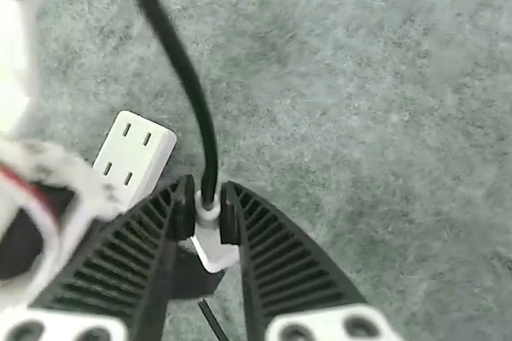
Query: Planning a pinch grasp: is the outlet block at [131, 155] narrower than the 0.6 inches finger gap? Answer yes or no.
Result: no
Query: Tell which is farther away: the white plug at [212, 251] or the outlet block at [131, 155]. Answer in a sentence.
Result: Depth comparison of the white plug at [212, 251] and the outlet block at [131, 155]: the farther is the outlet block.
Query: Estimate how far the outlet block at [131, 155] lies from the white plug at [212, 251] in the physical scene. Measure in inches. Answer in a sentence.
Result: From the white plug at [212, 251] to the outlet block at [131, 155] it is 3.8 inches.
